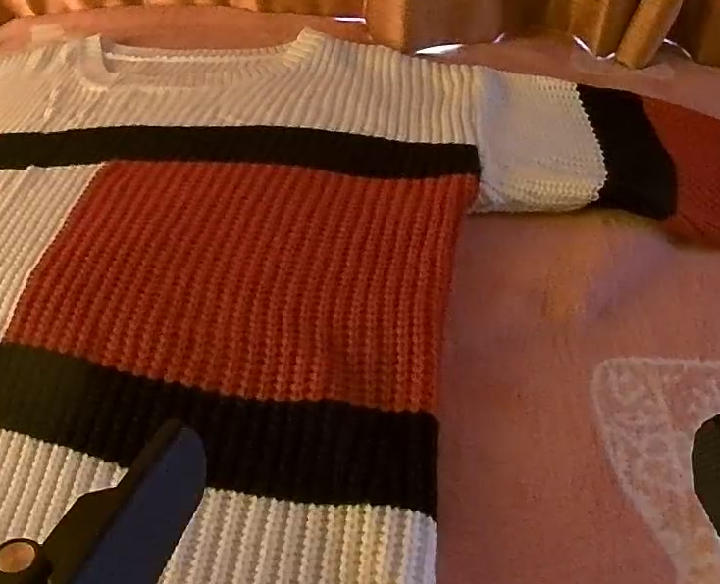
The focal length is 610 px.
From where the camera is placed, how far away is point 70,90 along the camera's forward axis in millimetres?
433

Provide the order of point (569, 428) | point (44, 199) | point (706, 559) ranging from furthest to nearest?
point (44, 199) > point (569, 428) > point (706, 559)

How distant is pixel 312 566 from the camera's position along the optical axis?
0.194 metres

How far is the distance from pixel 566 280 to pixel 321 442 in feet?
0.505

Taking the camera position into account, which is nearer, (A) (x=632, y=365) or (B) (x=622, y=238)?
(A) (x=632, y=365)

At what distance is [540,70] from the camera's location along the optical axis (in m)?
0.472

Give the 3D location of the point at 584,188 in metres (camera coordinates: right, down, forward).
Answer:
(0.129, -0.060, 0.330)

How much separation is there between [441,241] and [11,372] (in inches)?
8.57

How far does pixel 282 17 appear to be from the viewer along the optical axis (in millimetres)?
524

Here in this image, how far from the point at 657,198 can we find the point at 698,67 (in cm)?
27.1

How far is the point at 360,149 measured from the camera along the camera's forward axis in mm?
363

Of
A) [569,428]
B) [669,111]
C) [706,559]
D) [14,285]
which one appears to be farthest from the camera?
[669,111]

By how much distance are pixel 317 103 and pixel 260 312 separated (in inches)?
7.63

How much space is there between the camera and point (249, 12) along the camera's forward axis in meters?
0.527

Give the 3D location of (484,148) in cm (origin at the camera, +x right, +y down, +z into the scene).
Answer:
(7.5, -8.8, 36.0)

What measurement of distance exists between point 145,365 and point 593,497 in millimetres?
192

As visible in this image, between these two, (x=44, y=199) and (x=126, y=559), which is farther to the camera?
(x=44, y=199)

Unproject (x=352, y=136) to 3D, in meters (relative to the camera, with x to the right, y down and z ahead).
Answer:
(-0.006, -0.098, 0.376)

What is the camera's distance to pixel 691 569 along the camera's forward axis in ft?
0.623

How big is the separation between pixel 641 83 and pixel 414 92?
0.211 metres

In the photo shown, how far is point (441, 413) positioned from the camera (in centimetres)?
24.8

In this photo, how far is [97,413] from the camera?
0.233 meters

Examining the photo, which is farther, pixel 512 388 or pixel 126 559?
pixel 512 388
